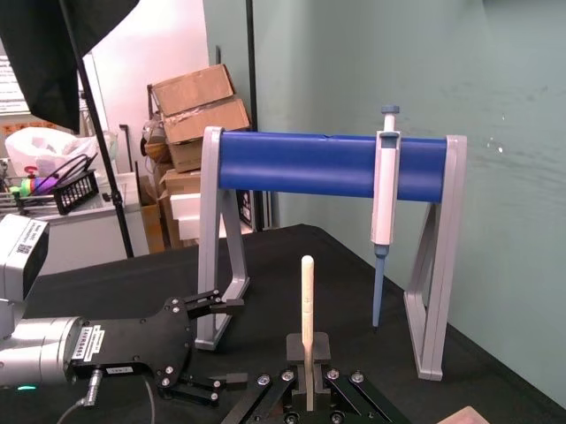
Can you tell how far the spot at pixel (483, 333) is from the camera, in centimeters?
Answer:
77.5
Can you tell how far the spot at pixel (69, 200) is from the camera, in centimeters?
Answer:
109.1
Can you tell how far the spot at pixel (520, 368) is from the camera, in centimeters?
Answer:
70.8
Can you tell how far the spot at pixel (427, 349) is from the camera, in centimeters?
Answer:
40.3
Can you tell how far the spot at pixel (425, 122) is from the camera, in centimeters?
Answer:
81.5
